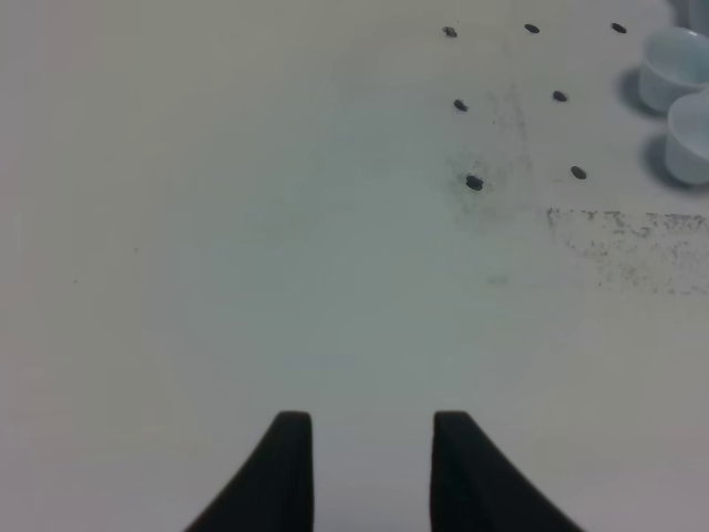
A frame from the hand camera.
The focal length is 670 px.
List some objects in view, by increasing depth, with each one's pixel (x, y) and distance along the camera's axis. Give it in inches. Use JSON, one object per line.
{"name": "black bean", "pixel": [473, 182], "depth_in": 17.4}
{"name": "white cup", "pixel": [675, 65], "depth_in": 18.6}

